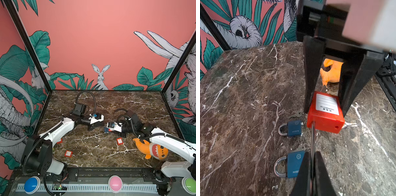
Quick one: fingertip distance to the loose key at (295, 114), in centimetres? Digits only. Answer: 23.4
